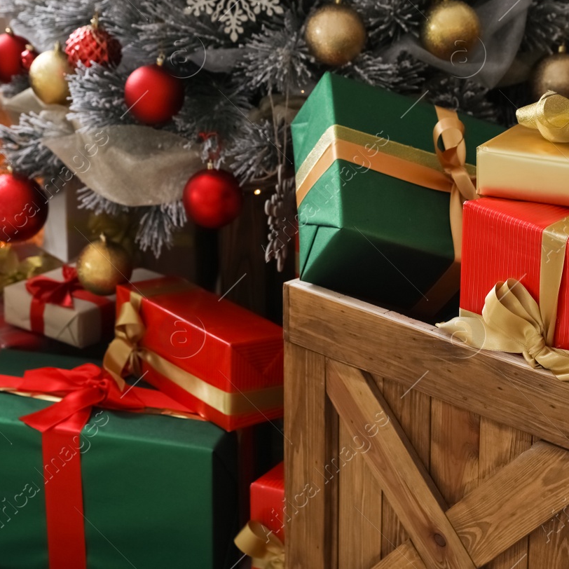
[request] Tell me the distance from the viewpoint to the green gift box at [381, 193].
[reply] 4.5 ft
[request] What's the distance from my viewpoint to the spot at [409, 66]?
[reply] 5.2 ft
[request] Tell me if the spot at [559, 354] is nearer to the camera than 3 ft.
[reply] no
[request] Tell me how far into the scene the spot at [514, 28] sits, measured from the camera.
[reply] 5.2 ft
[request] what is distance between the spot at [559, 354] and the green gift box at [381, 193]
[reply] 0.8 ft
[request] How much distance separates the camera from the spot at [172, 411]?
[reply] 5.2 ft
